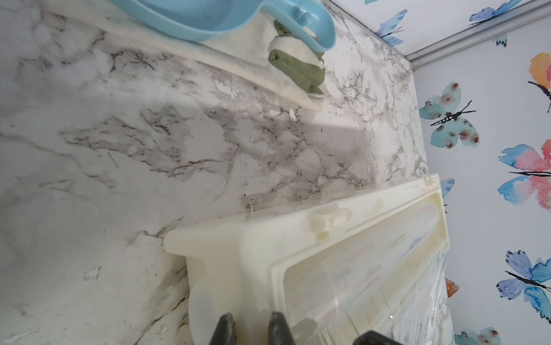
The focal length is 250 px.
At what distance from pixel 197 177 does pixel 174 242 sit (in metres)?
0.046

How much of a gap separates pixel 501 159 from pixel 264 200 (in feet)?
2.217

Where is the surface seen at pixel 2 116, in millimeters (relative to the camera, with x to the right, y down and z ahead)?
(-117, -22, 96)

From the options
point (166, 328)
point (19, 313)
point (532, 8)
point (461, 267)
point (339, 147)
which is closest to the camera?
point (19, 313)

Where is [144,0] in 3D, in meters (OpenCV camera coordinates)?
(-0.077, -0.094, 0.143)

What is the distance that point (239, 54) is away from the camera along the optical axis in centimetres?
20.2

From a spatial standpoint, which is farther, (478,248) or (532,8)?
(478,248)

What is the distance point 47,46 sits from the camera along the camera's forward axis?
11.2 centimetres

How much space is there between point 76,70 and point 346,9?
43.7 centimetres

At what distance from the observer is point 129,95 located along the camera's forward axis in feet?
0.455

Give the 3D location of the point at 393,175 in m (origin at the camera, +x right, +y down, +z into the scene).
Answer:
(0.198, 0.006, 0.463)

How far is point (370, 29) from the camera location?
51.3 centimetres

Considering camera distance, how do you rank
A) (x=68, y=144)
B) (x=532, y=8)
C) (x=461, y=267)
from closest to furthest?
(x=68, y=144) < (x=532, y=8) < (x=461, y=267)

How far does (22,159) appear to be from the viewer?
100 millimetres

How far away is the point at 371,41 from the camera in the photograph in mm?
472

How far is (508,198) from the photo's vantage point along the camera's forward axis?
64.0cm

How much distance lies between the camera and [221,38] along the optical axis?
19.0 cm

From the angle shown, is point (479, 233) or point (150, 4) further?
point (479, 233)

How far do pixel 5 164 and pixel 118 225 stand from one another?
0.052 meters

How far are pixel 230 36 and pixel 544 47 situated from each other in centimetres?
71.2

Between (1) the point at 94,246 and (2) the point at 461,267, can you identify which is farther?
(2) the point at 461,267

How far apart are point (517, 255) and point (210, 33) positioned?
79.5cm

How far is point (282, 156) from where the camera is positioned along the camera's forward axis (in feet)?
0.784
